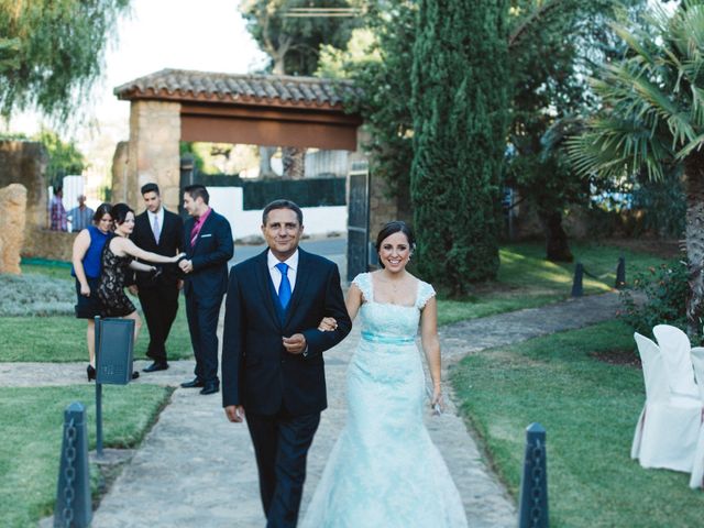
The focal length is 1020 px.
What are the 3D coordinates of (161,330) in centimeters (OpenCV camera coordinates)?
(-202, 71, 1076)

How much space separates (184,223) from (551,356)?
16.0ft

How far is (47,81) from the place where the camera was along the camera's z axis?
23016 millimetres

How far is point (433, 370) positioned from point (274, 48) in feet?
133

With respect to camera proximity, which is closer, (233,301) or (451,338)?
(233,301)

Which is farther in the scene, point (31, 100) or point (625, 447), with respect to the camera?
point (31, 100)

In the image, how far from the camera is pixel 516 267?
2405 cm

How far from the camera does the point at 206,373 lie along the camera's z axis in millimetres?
9695

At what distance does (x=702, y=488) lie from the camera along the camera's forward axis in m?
6.89

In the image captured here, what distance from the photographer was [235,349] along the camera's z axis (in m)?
5.23

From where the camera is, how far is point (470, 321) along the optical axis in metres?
16.1

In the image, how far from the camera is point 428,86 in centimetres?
1878

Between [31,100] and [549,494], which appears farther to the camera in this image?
[31,100]

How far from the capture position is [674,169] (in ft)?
70.3

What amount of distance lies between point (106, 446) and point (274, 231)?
3.19 meters

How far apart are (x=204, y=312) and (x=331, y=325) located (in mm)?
4518

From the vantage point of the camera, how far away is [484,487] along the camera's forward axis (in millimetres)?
6867

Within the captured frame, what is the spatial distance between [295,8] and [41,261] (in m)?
21.9

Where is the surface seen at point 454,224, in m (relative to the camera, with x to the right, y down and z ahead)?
(1.89, -0.72, 18.62)

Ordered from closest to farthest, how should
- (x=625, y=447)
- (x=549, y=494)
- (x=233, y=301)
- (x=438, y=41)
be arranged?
(x=233, y=301), (x=549, y=494), (x=625, y=447), (x=438, y=41)

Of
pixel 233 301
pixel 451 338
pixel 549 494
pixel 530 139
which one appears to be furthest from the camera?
pixel 530 139

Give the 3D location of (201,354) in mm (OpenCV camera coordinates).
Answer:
(-1445, 874, 9773)

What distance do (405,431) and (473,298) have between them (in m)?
13.0
